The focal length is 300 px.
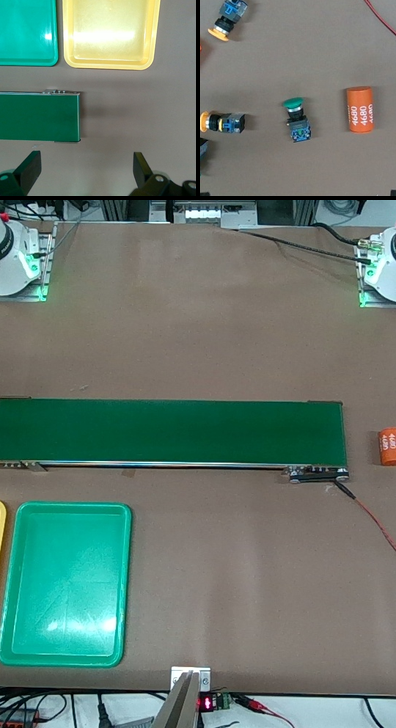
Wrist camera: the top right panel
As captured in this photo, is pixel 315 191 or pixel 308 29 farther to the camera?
pixel 315 191

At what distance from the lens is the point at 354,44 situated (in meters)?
0.552

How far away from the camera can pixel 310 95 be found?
0.582 m

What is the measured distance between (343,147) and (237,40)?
29.0cm

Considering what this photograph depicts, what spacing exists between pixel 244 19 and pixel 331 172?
341mm

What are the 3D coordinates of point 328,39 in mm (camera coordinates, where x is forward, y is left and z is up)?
(555, -56, 108)

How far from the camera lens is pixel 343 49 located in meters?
0.556

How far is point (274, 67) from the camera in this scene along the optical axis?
578mm

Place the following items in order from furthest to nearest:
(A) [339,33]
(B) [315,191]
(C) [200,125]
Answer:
(B) [315,191], (C) [200,125], (A) [339,33]

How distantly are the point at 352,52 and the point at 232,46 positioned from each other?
0.225 m

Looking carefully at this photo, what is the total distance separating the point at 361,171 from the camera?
23.79 inches

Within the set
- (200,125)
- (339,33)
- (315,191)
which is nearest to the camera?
(339,33)

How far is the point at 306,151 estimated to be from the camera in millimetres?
607

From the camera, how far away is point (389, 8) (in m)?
0.530

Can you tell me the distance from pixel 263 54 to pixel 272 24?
0.190 ft

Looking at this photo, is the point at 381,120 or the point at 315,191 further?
the point at 315,191

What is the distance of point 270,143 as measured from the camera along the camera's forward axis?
0.612m

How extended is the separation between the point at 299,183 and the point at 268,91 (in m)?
0.197

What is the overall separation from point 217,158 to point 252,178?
0.266 ft

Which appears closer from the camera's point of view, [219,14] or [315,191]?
[219,14]

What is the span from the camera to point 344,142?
59.5 centimetres

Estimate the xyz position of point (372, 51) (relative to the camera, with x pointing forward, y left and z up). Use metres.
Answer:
(0.550, -0.139, 0.087)

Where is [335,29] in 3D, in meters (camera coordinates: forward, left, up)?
(0.549, -0.070, 0.126)
